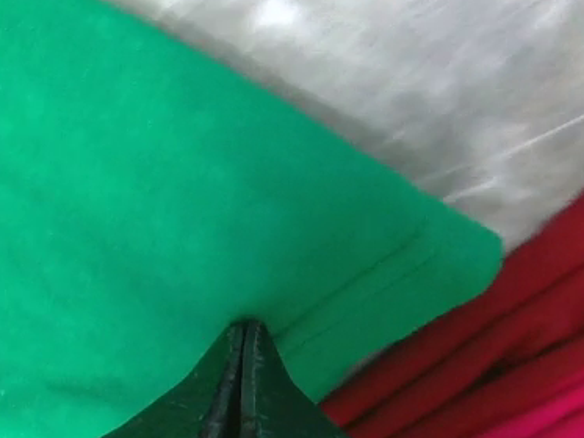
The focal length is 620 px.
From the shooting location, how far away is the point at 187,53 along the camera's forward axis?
112 mm

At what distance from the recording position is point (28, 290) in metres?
0.13

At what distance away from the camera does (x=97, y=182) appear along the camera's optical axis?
12.2 centimetres

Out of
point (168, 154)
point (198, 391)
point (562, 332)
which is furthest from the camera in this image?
point (562, 332)

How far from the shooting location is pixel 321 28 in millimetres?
115

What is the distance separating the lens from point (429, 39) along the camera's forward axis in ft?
0.39

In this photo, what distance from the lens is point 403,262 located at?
0.457 feet

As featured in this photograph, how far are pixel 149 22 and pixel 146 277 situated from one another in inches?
2.12

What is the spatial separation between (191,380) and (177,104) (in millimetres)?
51

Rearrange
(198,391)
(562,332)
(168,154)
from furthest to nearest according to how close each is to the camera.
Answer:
1. (562,332)
2. (168,154)
3. (198,391)

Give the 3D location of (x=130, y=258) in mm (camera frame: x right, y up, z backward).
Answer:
(-35, -9, -131)

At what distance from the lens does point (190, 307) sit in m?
0.14

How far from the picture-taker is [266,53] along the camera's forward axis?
0.12 metres

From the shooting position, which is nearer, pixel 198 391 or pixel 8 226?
pixel 198 391

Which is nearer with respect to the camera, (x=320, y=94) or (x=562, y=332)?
(x=320, y=94)

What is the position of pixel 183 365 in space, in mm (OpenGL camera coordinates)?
(-26, -36, -147)

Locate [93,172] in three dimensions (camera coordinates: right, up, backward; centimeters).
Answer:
(-3.9, 0.9, -12.1)

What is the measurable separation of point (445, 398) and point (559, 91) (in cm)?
7.5

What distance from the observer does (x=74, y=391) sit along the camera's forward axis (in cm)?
14.7

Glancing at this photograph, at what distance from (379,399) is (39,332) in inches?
3.37

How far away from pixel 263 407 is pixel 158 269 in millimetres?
53

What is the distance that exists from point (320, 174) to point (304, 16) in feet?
0.10

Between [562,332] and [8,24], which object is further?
[562,332]
